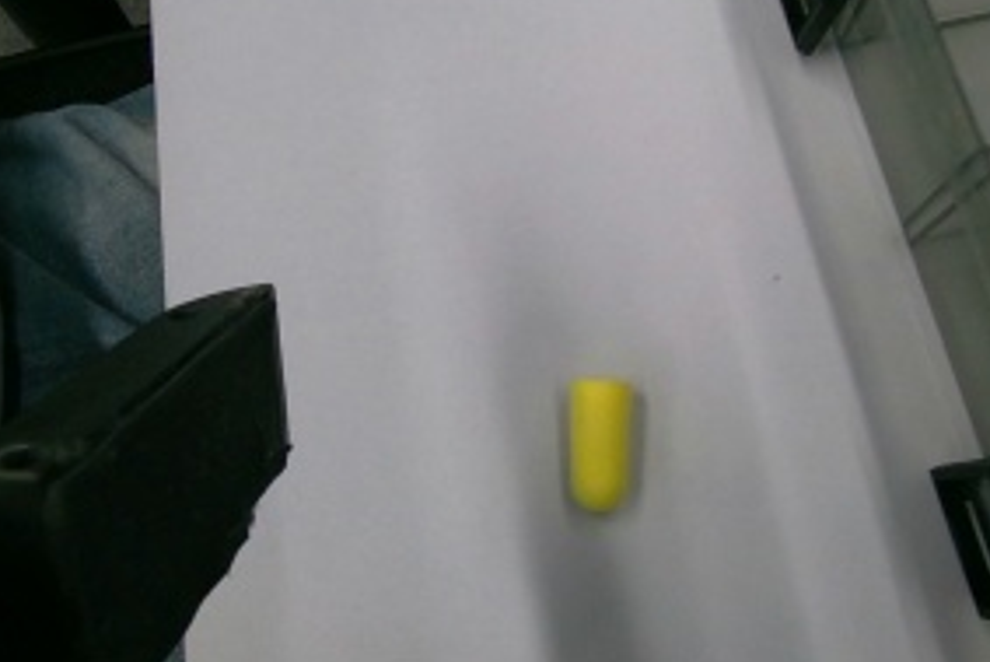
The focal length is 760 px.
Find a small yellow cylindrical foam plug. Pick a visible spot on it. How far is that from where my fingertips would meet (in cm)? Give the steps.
Where the fingertips would meet: at (632, 299), depth ≈ 11.2 cm
Small yellow cylindrical foam plug: at (603, 401), depth ≈ 14.5 cm
Ahead = object depth − fingertip depth = 14.5 − 11.2 = 3.3 cm
Right of the fingertips ≈ -0.3 cm
Down from the fingertips ≈ 2.1 cm
Straight-line distance = √(ahead² + right² + down²) = √(3.3² + (-0.3)² + 2.1²) = 3.9 cm
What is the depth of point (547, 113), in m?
0.176
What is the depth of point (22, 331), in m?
0.254
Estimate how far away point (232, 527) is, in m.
0.078
